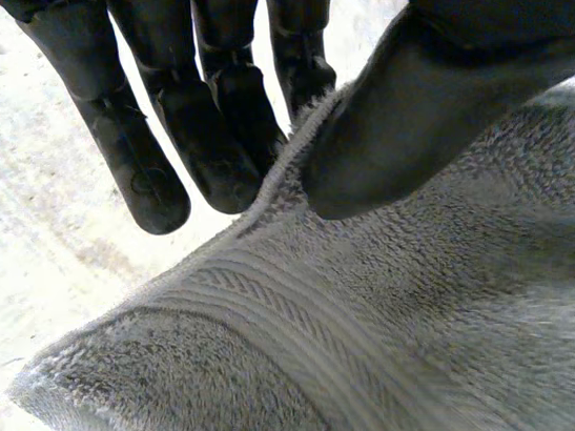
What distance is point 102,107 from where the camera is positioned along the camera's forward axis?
12.3 cm

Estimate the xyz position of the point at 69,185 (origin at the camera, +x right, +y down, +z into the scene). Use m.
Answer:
(-0.259, -0.036, 0.487)

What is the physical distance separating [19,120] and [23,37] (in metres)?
0.105

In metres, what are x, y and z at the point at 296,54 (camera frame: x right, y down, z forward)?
(0.003, -0.057, 0.148)

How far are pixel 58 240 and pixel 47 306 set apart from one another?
0.075 meters

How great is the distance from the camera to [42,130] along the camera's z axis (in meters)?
0.480

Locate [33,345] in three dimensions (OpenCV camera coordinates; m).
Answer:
(-0.271, 0.138, 0.430)

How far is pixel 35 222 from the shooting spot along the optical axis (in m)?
0.456

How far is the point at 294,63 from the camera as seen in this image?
149mm

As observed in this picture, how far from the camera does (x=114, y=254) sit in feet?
1.649

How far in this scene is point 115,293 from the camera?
494 millimetres

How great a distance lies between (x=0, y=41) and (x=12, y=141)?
0.119m

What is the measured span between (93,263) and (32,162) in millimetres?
134

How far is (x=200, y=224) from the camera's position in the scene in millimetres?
586

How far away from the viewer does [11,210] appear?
1.456 ft

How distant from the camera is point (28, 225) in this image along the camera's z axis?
451mm
